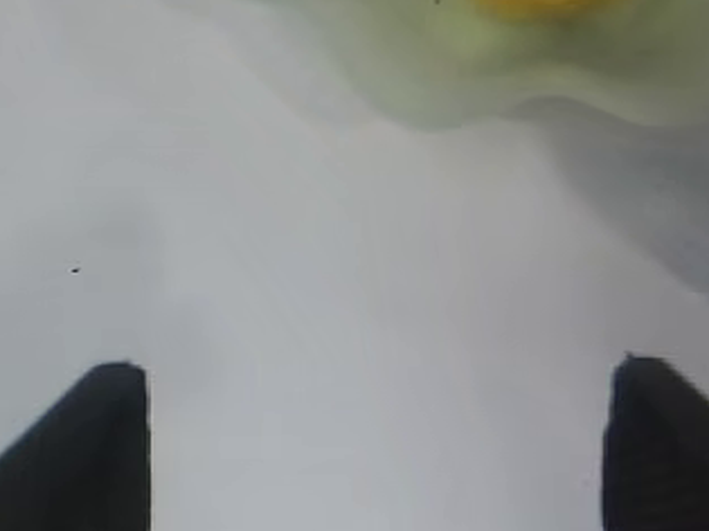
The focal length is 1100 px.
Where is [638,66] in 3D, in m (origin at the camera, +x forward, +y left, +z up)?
(0.314, -0.082, 0.057)

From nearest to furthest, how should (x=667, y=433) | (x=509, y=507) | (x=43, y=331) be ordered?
(x=667, y=433) → (x=509, y=507) → (x=43, y=331)

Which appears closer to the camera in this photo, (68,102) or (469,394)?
(469,394)

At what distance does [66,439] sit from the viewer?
100 mm

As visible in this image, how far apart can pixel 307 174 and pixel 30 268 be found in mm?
90

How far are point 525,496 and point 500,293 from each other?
56 millimetres

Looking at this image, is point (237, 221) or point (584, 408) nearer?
point (584, 408)

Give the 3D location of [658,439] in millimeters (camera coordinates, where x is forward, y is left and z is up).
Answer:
(102, -27, -15)

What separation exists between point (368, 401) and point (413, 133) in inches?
3.23

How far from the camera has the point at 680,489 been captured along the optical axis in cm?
9.7

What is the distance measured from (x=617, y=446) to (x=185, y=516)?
0.225 metres

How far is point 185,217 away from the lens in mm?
342

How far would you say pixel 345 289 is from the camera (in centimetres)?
33.0

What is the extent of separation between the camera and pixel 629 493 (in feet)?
0.367

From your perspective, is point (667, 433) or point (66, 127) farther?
point (66, 127)

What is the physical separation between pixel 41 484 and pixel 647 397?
5.6 centimetres

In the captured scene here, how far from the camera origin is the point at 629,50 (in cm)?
32.6

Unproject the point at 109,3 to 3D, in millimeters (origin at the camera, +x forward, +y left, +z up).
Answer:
(364, 82, 88)

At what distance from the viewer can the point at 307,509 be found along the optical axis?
0.317 m

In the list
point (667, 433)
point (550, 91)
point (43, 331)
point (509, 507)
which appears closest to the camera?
point (667, 433)

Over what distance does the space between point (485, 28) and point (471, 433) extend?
0.403 feet

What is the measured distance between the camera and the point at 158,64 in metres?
0.356

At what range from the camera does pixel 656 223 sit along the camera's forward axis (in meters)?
0.323
